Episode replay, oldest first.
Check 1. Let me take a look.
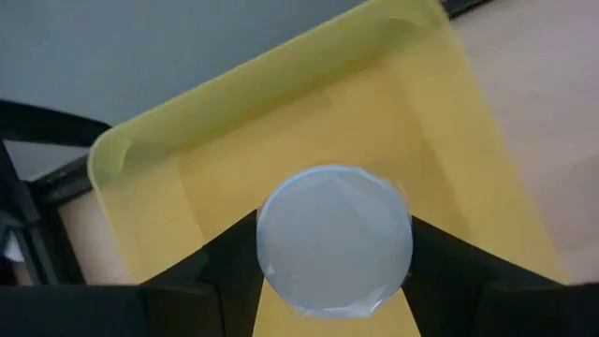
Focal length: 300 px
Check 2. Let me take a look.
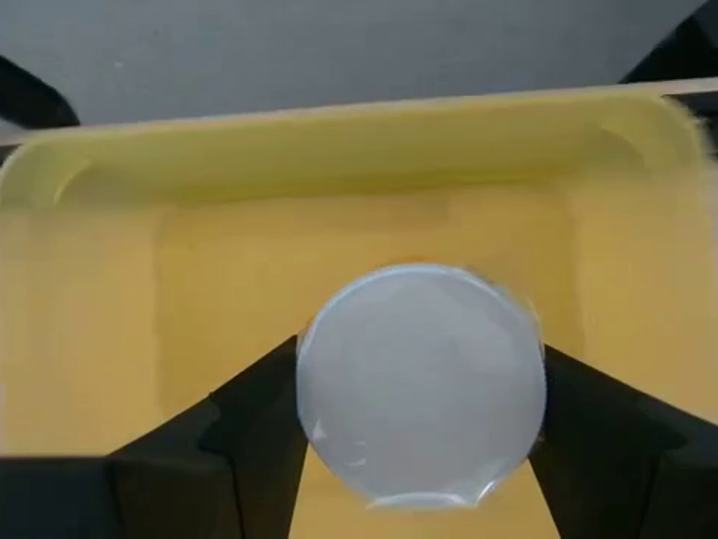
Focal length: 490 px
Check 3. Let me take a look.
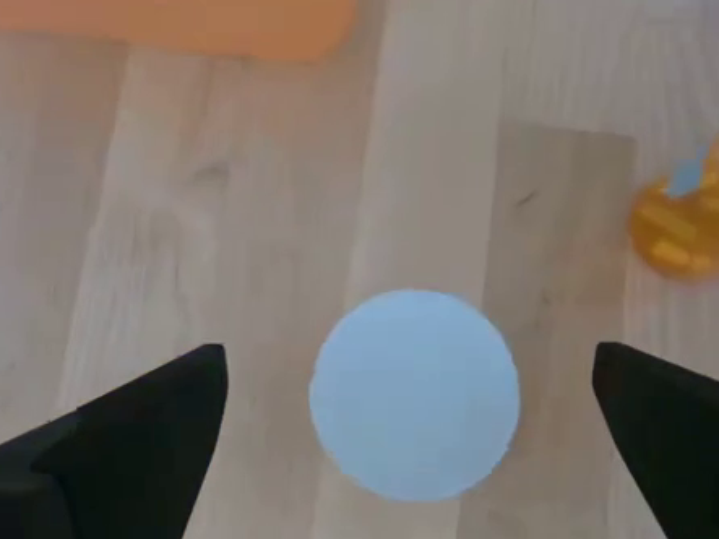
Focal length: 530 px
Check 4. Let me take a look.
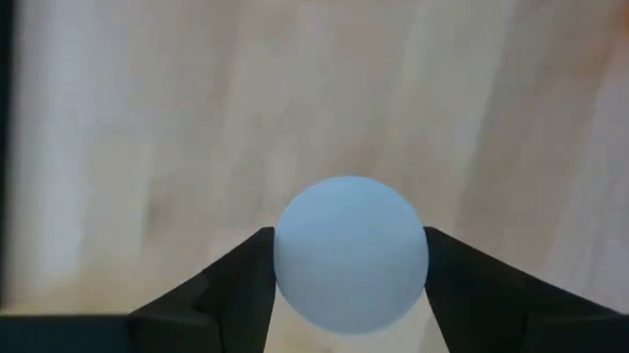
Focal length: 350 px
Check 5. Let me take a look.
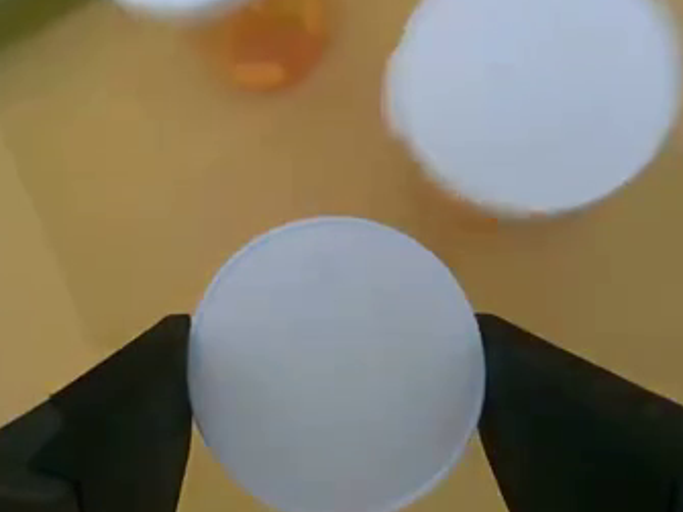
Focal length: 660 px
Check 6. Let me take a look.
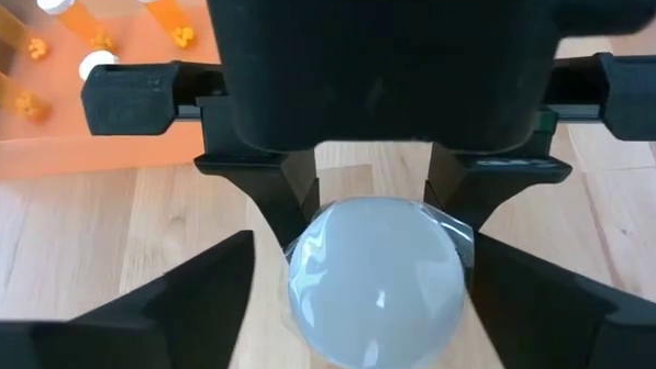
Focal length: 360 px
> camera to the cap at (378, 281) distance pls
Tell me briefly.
3.6 in, roughly.
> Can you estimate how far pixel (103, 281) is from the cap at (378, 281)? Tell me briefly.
Roughly 9.8 in in a straight line.
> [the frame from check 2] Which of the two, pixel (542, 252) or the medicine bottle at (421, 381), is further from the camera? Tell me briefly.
Pixel (542, 252), I'd say.
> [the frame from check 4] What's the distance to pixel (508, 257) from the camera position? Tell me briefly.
6.9 in, roughly.
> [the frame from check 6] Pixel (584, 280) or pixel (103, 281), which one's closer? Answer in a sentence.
It looks like pixel (584, 280) is nearer.
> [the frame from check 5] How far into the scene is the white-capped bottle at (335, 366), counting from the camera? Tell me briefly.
4.0 in from the camera.
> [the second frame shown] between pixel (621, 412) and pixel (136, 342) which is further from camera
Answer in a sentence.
My answer is pixel (136, 342).
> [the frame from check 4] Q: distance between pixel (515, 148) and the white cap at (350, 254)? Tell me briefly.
roughly 4.8 in
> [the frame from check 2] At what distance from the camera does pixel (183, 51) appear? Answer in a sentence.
It's about 9.1 in away.
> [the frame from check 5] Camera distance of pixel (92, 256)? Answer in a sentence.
I'd estimate 7.3 in.
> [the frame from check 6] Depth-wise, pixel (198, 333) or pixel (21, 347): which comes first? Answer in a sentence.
Pixel (21, 347) sits closer.
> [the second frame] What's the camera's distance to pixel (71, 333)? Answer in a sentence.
It's about 6.7 in away.
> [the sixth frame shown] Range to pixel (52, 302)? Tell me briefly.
Roughly 10.1 in.
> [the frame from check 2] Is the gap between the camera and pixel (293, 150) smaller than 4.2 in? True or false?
False
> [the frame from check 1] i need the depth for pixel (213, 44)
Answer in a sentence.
That's 8.3 in.
